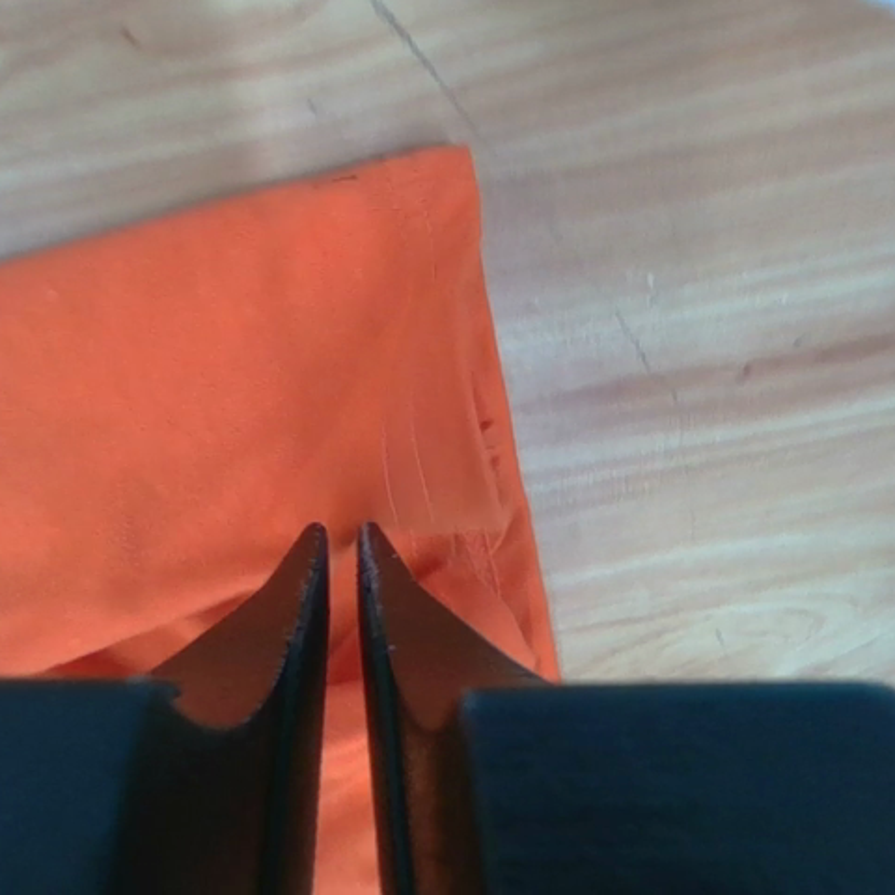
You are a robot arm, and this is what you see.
side shift to align with the shirt at pixel (32, 485) ... left 7.5 centimeters
